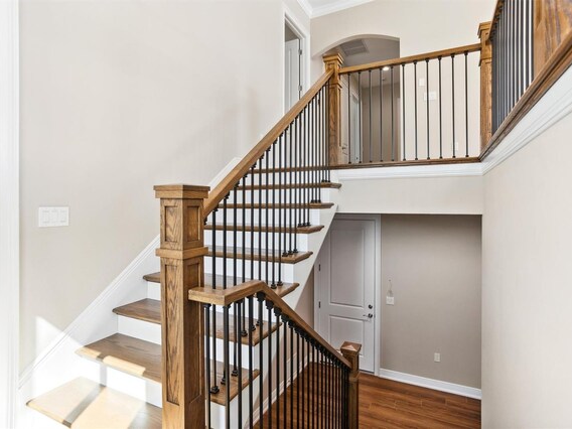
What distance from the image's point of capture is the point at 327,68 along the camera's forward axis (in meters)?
3.11

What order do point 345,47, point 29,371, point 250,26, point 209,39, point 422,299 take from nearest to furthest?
point 29,371, point 209,39, point 250,26, point 422,299, point 345,47

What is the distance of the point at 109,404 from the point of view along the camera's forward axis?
1725 mm

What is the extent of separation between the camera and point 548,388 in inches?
41.0

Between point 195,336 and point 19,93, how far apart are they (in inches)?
60.6

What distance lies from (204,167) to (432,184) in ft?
6.50

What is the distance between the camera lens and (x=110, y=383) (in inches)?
73.7

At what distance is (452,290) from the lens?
13.9 ft

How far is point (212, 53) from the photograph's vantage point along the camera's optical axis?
10.3 feet

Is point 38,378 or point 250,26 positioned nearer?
point 38,378

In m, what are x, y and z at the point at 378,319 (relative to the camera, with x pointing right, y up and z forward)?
(1.29, -1.47, 4.71)

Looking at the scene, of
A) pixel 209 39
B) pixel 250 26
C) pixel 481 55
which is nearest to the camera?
pixel 481 55

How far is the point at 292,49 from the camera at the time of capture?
5061mm

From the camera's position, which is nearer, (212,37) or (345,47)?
(212,37)

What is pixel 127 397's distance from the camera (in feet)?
5.85

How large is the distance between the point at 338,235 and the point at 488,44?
307 cm

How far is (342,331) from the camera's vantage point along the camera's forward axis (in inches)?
197

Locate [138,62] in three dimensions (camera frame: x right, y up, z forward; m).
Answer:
(-1.04, 1.07, 2.39)

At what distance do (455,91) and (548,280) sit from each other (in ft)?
11.8

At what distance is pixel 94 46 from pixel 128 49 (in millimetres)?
265

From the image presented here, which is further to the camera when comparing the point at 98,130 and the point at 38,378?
the point at 98,130

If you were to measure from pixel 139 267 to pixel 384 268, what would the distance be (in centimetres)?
332

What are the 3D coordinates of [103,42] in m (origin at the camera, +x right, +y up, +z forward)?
(-1.16, 1.09, 2.15)
